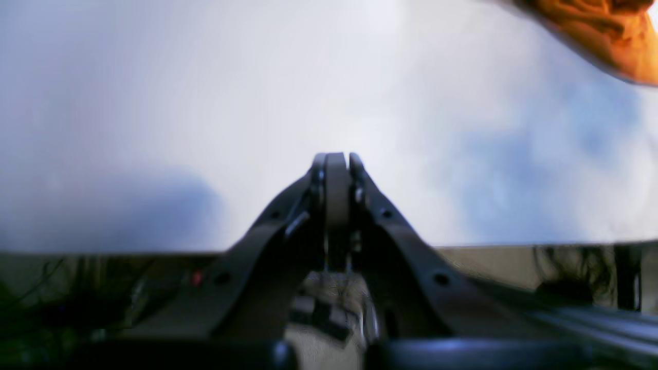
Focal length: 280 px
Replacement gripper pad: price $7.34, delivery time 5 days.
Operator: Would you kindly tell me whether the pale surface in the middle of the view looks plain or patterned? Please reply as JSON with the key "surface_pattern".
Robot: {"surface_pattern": "plain"}
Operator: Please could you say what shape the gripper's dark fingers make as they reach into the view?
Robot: A tapering, pointed shape
Operator: What's the distance to the point at (601, 25) from the camera position in centimeters? Round it. Answer in JSON.
Robot: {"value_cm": 24}
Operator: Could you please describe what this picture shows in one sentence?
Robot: A dark gripper points over a mostly bare white surface, with something orange at the top right corner and a blurry, cluttered area with dark cables beyond the surface's edge at the bottom.
Operator: Camera-to-surface at (583, 78) range in centimeters? Round it. Answer in JSON.
Robot: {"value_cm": 23}
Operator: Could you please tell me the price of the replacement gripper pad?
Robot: $7.34
